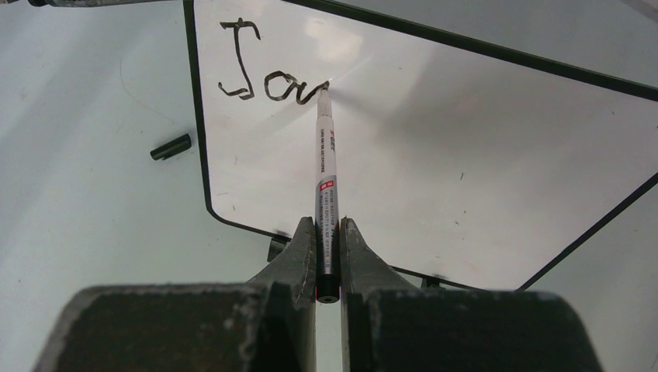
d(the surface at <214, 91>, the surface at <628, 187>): 276 mm
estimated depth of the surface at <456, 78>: 187 mm
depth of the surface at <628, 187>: 212 mm
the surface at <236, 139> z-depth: 248 mm
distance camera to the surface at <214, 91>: 222 mm
